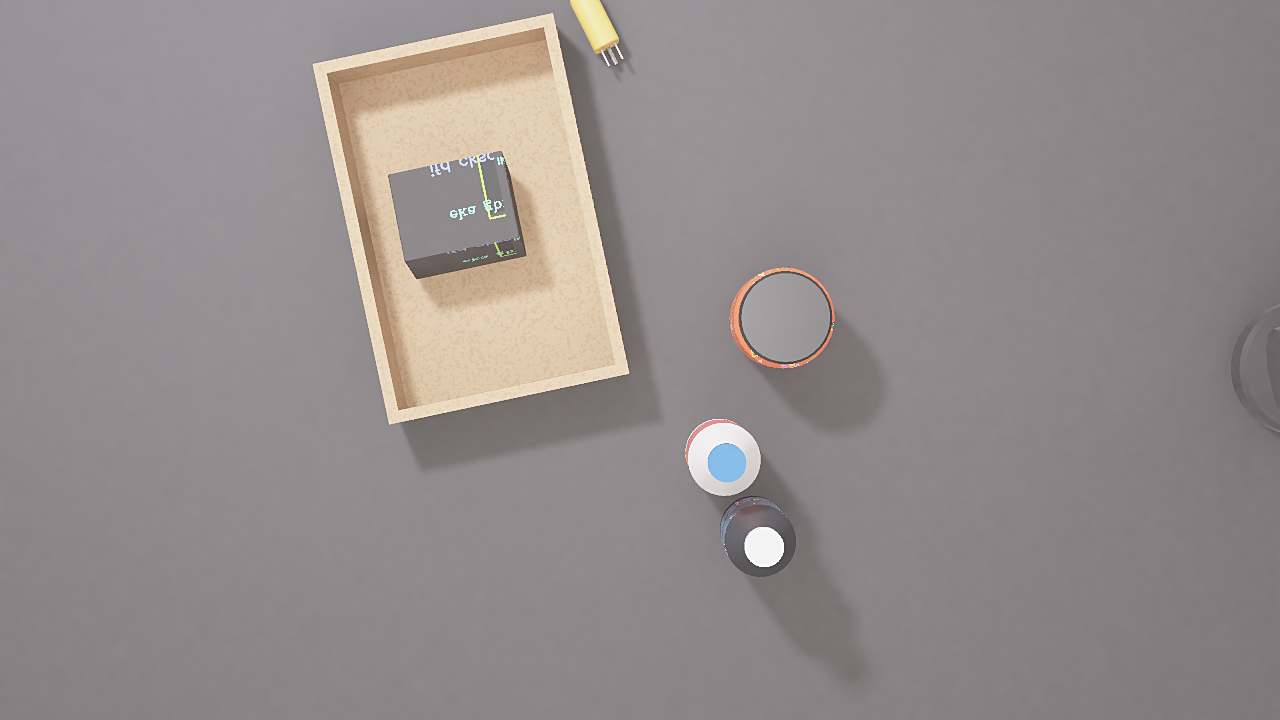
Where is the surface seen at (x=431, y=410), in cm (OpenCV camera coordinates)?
(-17.0, 4.1, 179.7)

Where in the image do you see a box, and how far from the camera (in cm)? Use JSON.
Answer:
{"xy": [457, 215], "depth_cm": 179.2}

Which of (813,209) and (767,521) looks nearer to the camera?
(767,521)

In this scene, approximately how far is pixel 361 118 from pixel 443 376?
0.229 metres

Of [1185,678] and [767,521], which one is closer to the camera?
[767,521]

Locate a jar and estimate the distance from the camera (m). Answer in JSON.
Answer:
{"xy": [782, 318], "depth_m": 1.762}

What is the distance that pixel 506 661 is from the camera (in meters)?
1.873

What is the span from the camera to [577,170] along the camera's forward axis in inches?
70.69

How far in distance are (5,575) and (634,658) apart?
1.768 ft

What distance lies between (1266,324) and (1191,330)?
0.211ft

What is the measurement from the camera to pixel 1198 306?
1.871m

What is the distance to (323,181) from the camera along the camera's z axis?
6.137 ft

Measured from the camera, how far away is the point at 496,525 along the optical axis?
1872mm

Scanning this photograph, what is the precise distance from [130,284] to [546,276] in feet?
1.159

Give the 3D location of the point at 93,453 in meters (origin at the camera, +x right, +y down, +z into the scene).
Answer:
(-0.464, 0.079, 1.872)

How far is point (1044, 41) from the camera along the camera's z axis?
1870 mm

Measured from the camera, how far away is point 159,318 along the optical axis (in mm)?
1871

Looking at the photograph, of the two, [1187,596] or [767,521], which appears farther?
[1187,596]

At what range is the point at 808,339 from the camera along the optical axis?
1.762 m
